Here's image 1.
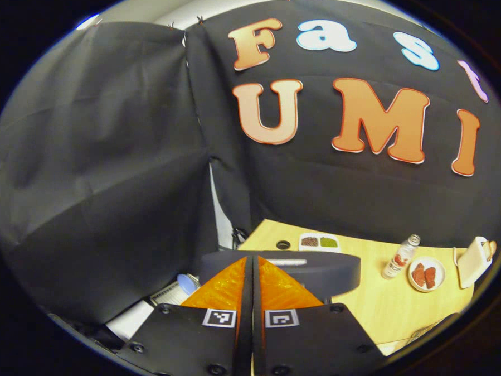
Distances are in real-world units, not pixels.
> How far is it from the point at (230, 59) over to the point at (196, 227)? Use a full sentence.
The actual distance between the point at (230, 59) and the point at (196, 227) is close to 109.3 cm.
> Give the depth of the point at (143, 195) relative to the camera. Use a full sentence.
The distance between the lens and the point at (143, 195) is 62.8 cm.
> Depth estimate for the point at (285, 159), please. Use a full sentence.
The camera sees the point at (285, 159) at a depth of 73.9 cm.
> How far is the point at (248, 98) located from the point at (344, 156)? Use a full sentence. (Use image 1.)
A straight line from the point at (248, 98) to the point at (344, 156) would be 50.2 cm long.
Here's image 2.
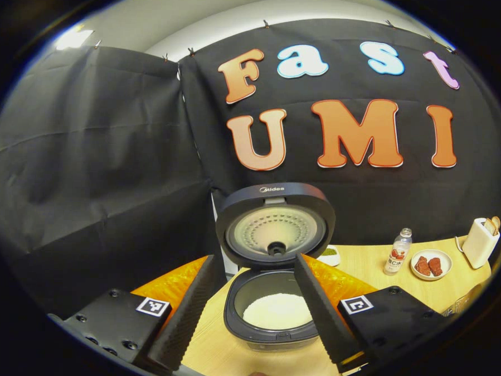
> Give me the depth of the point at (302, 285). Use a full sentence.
Relative to the camera, the point at (302, 285) sits at a depth of 11.5 cm.
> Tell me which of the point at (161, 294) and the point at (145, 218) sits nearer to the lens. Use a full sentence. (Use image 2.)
The point at (161, 294) and the point at (145, 218) differ in depth, and the closer of them is the point at (161, 294).
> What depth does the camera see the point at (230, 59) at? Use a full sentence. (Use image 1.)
The distance from the camera to the point at (230, 59) comes out to 65.6 cm.
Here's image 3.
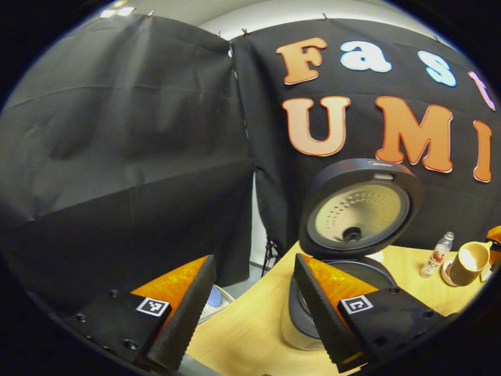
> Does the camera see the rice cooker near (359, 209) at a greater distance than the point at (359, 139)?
no
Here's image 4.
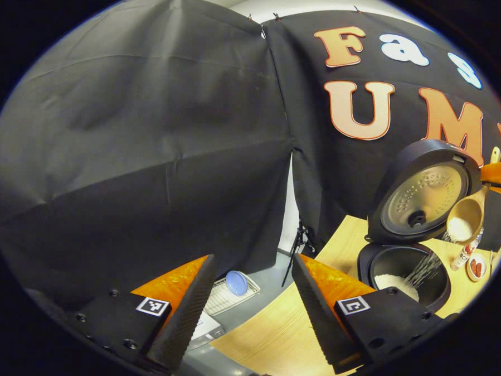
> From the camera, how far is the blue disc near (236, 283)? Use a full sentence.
In this image, the depth of the blue disc near (236, 283) is roughly 104.4 cm.
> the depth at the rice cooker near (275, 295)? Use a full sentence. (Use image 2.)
The distance between the lens and the rice cooker near (275, 295) is 39.0 cm.
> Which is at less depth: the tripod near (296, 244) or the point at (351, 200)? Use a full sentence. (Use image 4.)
Weighing the tripod near (296, 244) against the point at (351, 200) for camera distance, the nearer is the point at (351, 200).
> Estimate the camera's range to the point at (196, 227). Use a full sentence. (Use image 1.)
Relative to the camera, the point at (196, 227) sits at a depth of 104.2 cm.
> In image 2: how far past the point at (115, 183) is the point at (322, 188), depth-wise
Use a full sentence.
Depth-wise, the point at (322, 188) exceeds the point at (115, 183) by 15.4 cm.
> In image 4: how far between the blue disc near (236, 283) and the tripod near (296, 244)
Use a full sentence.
A straight line from the blue disc near (236, 283) to the tripod near (296, 244) would be 53.3 cm long.
